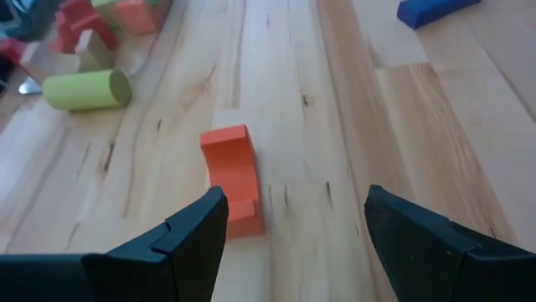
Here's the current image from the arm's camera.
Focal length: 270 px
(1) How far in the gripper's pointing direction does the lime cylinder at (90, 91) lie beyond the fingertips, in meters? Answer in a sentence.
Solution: Only counting the approach direction, the lime cylinder at (90, 91) is forward of the fingertip plane by 0.125 m.
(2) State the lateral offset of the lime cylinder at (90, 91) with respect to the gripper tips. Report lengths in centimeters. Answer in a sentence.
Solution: Seen from the wrist camera, the lime cylinder at (90, 91) is offset from the fingertips by 15.7 cm to the left.
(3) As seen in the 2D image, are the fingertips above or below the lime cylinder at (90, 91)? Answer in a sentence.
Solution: In the 2D image, the fingertips are below the lime cylinder at (90, 91).
